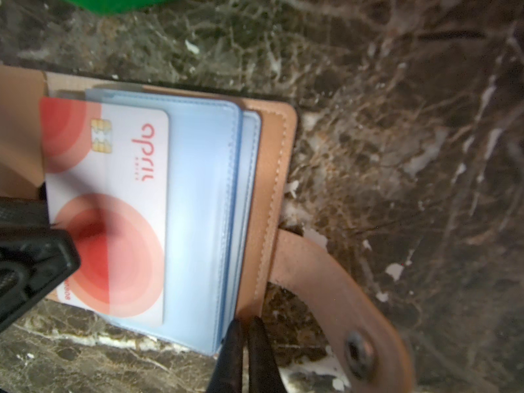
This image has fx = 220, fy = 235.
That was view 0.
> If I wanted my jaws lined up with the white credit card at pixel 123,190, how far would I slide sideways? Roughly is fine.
Left 5 cm.
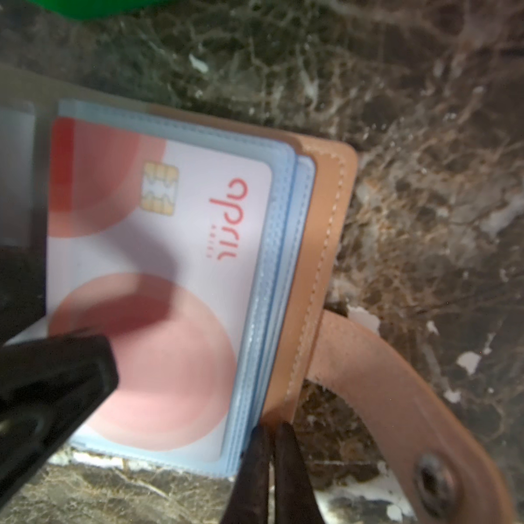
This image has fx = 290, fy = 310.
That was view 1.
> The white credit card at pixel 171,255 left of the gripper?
Yes.
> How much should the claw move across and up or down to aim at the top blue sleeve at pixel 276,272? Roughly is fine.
Right 0 cm / up 5 cm.
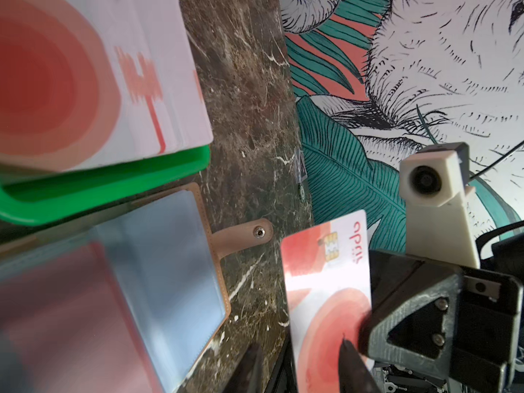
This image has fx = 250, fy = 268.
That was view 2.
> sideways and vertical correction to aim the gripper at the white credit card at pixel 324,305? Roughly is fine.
Right 1 cm / up 1 cm.
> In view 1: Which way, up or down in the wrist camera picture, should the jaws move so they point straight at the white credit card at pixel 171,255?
Up.
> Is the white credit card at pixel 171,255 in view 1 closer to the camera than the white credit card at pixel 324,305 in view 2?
Yes.
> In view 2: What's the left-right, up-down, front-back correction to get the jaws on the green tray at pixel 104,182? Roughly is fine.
Left 7 cm / up 6 cm / forward 2 cm.
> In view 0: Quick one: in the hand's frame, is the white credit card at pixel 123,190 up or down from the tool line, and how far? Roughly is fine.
Up 5 cm.
